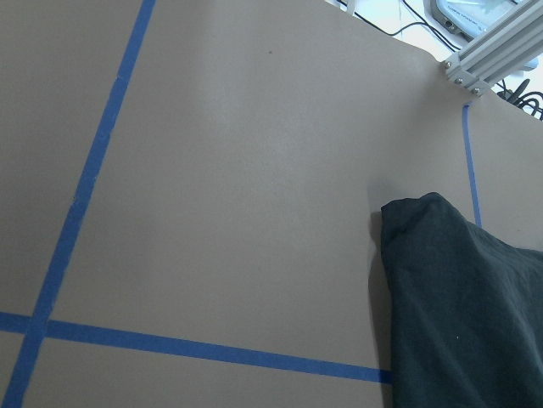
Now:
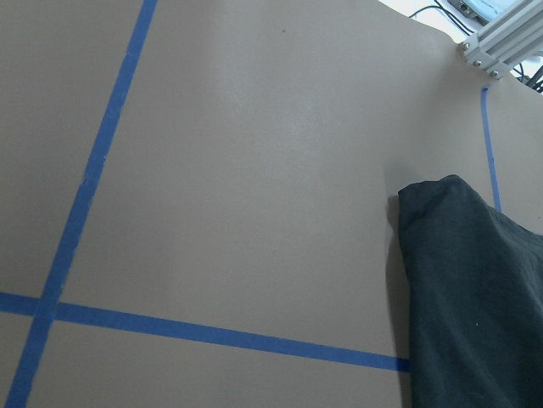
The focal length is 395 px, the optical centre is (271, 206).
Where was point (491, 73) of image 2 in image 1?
[472, 90]
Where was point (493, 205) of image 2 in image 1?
[473, 219]
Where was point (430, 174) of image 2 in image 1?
[412, 191]
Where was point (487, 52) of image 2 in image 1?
[468, 70]
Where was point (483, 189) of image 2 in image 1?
[463, 204]
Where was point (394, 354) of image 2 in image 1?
[376, 367]
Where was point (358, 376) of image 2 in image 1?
[340, 388]
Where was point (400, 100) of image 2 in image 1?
[384, 118]
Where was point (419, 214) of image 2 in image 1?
[401, 229]
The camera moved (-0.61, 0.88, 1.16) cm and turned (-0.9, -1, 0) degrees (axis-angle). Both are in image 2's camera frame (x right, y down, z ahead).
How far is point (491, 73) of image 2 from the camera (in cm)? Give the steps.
Match in image 1: (472, 90)
Lens distortion: small
With the camera's turn undone = (472, 90) rotated by (0.9, 1, 0) degrees = (482, 82)
Parallax in x = 482 - 491 = -9 px, too small to triangulate
Depth by eye ≈ 51.2 cm
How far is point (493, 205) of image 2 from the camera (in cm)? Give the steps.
Match in image 1: (473, 219)
Lens distortion: small
With the camera's turn undone = (473, 219) rotated by (0.9, 1, 0) degrees = (482, 213)
Parallax in x = 482 - 493 = -11 px
Pixels from centre = 482 - 271 = 211 px
Depth = (focal length · move right - pixels from centre · move ahead) / parallax = (395 · (-0.61) - 211 · 1.16) / (-11) = (-240.95 - 244.76) / (-11) = -485.71 / (-11) = 44.2 cm
